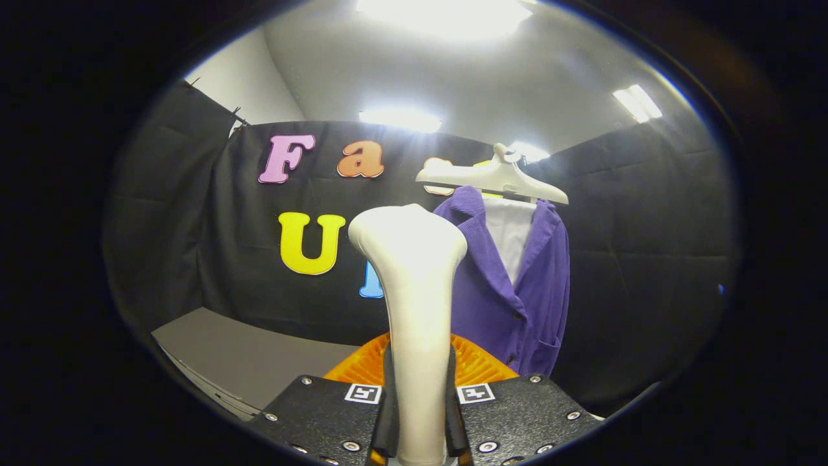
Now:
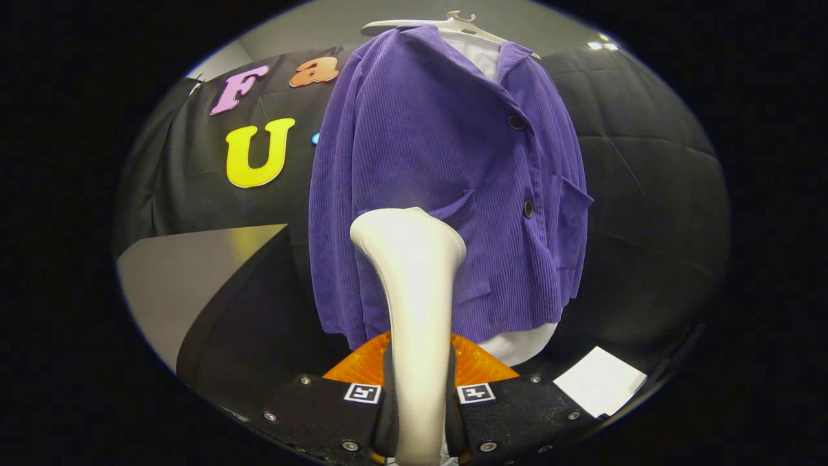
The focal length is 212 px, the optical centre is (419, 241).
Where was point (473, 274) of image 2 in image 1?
hidden
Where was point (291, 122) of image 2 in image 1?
[341, 221]
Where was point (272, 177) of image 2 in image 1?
[324, 270]
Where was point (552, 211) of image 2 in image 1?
[528, 361]
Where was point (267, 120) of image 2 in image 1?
[319, 211]
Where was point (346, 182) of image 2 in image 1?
hidden
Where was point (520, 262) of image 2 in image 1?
hidden
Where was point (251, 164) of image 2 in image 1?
[305, 254]
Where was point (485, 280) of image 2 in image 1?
hidden
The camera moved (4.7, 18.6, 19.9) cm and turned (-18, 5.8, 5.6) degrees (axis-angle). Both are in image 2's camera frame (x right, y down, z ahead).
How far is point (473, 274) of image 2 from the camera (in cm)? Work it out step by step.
In image 1: hidden, so can't triangulate
Depth ≈ 22.6 cm
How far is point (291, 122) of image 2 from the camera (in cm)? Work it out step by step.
In image 1: (341, 221)
Lens distortion: too large to triangulate
Depth ≈ 56.7 cm
